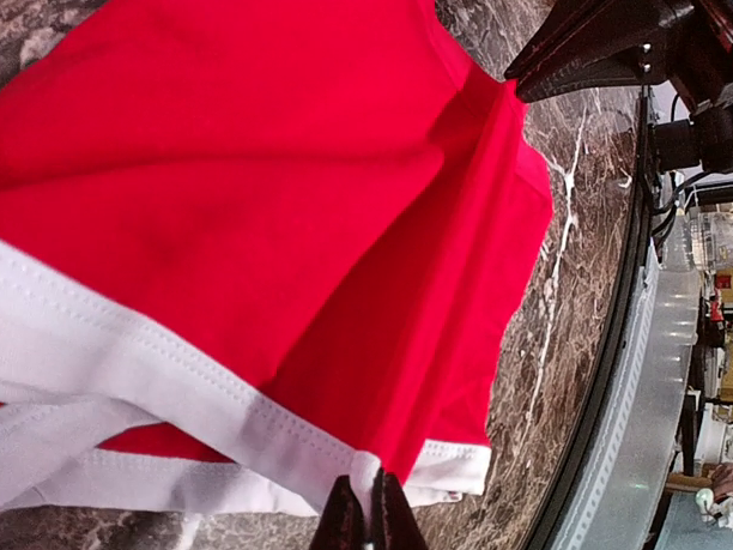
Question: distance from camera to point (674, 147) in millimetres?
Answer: 397 mm

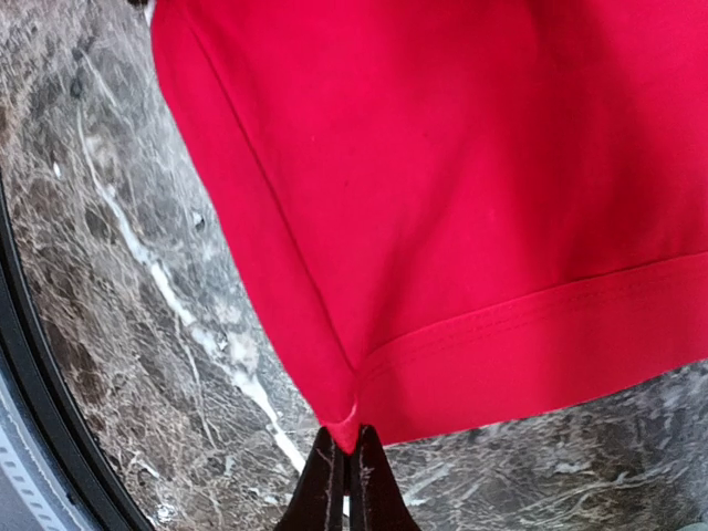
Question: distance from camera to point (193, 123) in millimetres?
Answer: 103 mm

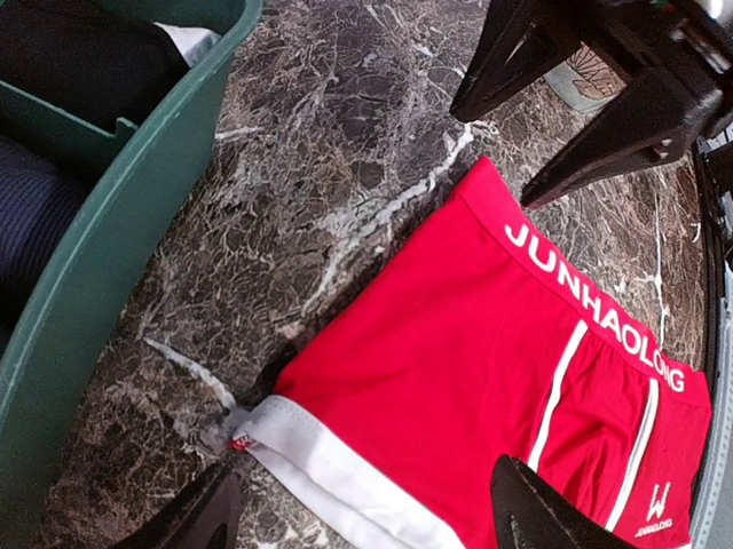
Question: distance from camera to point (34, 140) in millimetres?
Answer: 91 mm

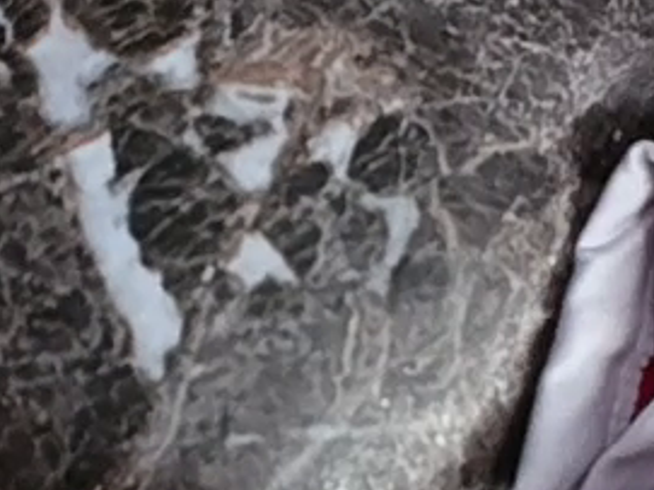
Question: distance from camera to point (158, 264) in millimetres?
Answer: 86 mm

